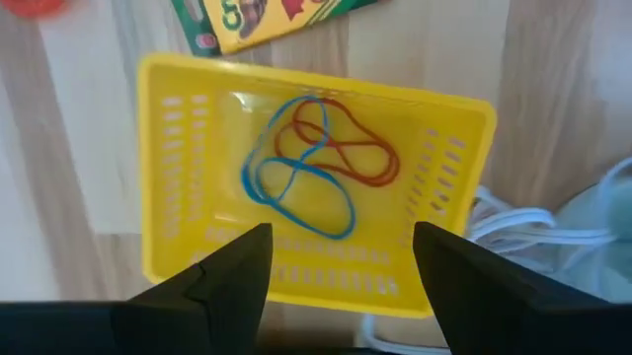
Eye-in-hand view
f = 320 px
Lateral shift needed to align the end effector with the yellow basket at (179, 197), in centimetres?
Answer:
Roughly 8.6cm left.
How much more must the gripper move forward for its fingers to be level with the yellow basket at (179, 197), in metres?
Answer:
About 0.062m along the axis.
